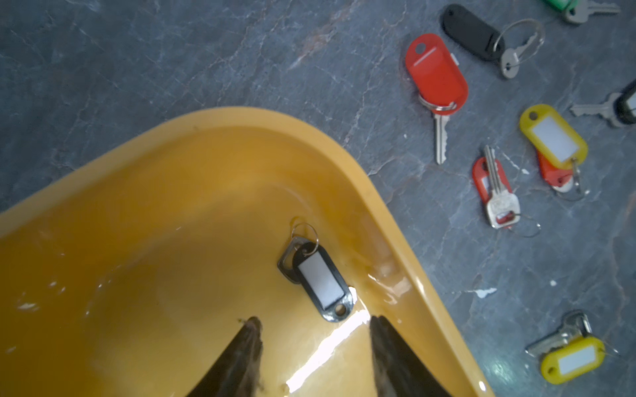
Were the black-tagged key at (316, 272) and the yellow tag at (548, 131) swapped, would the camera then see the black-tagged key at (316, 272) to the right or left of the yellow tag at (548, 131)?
right
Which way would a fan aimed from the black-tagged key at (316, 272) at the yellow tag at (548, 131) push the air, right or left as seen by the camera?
right
